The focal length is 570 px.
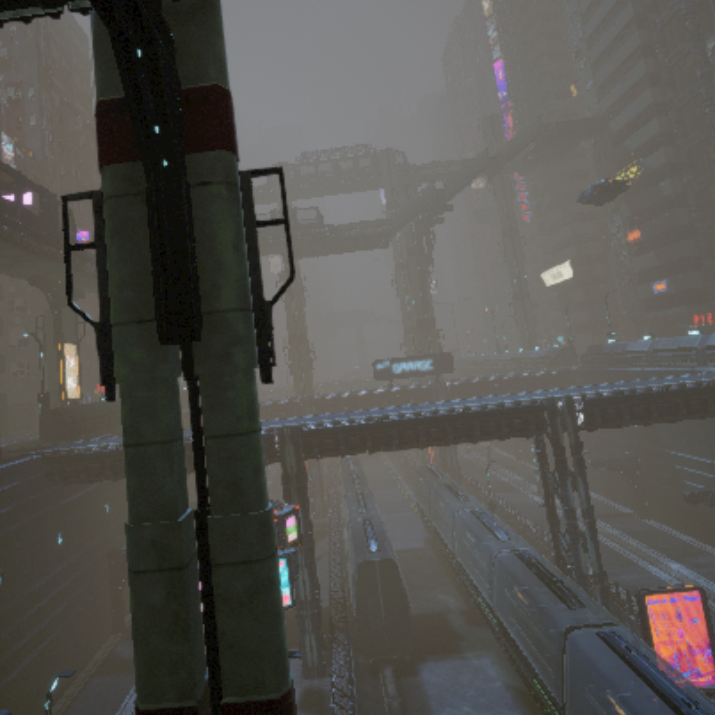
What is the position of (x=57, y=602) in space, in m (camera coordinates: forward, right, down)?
(28.96, -15.46, 12.36)

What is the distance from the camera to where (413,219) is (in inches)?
2707

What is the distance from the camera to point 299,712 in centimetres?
2673

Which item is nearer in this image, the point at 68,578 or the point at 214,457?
the point at 214,457

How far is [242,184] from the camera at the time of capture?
8.71m

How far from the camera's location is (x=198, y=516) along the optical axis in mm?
8762

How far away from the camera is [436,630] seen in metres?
36.2

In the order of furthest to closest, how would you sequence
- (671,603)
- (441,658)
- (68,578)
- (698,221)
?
(698,221), (671,603), (441,658), (68,578)

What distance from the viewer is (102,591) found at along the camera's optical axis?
3451 cm

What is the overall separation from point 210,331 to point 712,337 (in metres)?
40.5

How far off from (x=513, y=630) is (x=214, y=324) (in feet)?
88.0

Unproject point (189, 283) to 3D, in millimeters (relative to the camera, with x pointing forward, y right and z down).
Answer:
(8142, -2532, -1115)

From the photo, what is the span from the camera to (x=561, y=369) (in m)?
59.5

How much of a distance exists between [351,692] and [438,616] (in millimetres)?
13276

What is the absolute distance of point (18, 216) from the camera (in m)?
28.2

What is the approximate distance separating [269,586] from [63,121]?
6345 centimetres

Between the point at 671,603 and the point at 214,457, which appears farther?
the point at 671,603

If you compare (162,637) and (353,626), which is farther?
(353,626)

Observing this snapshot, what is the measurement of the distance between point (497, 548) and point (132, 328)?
31656 millimetres

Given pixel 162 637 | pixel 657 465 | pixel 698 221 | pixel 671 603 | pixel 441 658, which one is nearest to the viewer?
pixel 162 637

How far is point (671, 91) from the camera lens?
5462 cm

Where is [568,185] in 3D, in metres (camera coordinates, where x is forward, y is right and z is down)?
(81.23, 28.69, -24.32)

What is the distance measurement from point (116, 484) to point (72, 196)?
33.6 meters
